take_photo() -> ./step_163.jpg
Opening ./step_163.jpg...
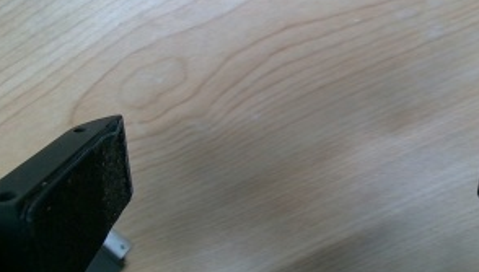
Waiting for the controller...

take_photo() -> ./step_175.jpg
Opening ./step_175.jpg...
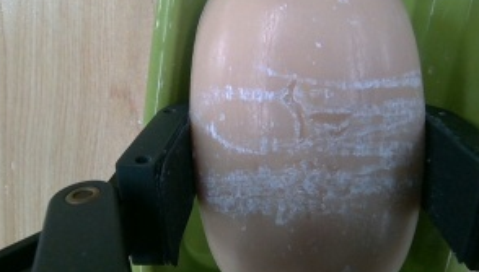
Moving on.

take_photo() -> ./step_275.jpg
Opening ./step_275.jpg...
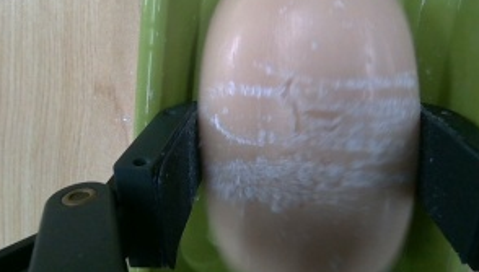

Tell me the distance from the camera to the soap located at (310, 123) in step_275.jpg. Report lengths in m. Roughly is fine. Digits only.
0.07

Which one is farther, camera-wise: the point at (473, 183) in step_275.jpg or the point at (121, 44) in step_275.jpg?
point at (121, 44) in step_275.jpg

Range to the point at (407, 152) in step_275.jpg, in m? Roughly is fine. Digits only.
0.07

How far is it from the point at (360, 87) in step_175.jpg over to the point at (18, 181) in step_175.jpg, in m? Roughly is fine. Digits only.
0.14

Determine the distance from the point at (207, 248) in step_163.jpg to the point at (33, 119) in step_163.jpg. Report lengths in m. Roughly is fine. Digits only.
0.08

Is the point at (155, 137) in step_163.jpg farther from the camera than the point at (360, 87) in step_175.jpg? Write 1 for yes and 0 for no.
1

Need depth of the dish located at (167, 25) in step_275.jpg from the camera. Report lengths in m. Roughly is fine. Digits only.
0.09

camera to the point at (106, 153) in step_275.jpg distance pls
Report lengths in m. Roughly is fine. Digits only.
0.13

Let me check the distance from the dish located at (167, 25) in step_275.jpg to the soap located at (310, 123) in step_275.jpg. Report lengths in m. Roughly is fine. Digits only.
0.04

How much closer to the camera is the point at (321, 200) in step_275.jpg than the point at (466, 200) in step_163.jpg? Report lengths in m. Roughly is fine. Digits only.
0.05

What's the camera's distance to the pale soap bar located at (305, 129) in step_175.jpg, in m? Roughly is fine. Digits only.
0.07

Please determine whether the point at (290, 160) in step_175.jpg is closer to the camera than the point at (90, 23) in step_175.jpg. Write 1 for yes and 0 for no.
1

